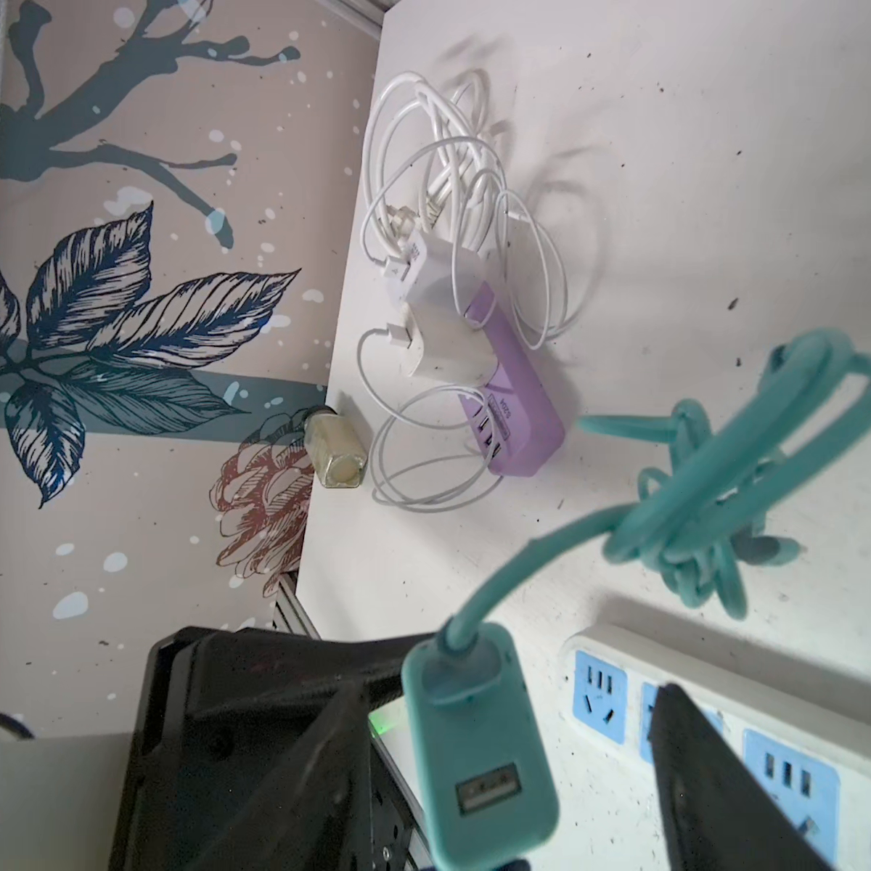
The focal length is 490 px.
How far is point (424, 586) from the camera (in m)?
0.438
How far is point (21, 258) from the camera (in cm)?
49.0
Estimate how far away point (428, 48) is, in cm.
49.8
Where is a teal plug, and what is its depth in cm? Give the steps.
Position in the image: (477, 745)
Edge pixels: (416, 757), (539, 737)
Size in the image = sqrt((539 - 416)^2 + (757 - 737)^2) = 125 px
Physical size: about 2.5 cm
Distance = focal length * physical size / size in the image = 490 * 2.5 / 125 = 9.8 cm
